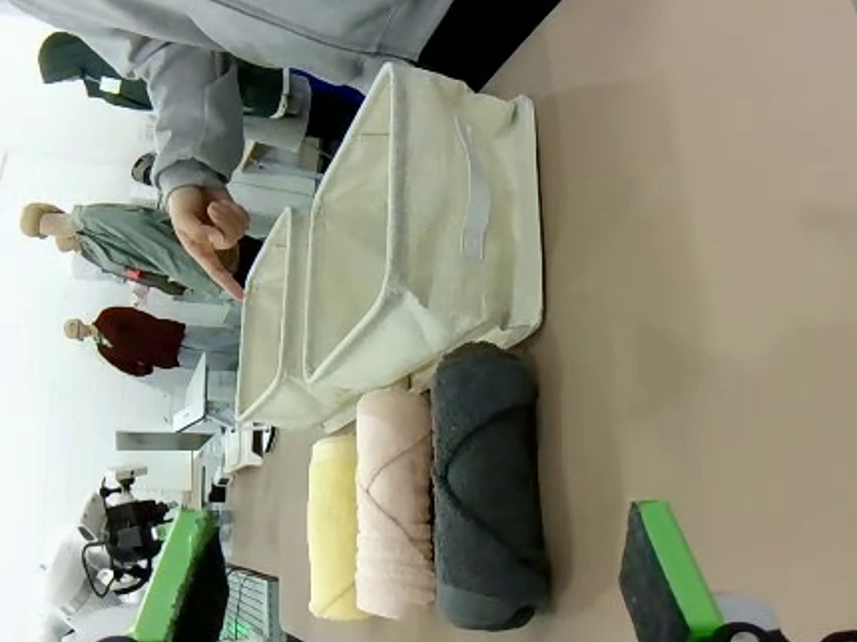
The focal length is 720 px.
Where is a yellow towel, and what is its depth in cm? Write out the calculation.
Position in the image: (329, 501)
Endpoints: (326, 438), (338, 619)
Size in the image = √((338 − 326)² + (619 − 438)²) = 181 px
Real size ≈ 20.8 cm
Depth = focal length × real size / size in the image = 720 × 20.8 / 181 = 82.7 cm
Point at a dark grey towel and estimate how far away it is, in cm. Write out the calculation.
Position in the image: (489, 537)
Endpoints: (481, 343), (495, 628)
Size in the image = √((495 − 481)² + (628 − 343)²) = 285 px
Real size ≈ 20.6 cm
Depth = focal length × real size / size in the image = 720 × 20.6 / 285 = 52.0 cm
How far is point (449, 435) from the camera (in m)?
0.514
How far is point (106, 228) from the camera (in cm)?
261.9
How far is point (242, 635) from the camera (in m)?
2.328
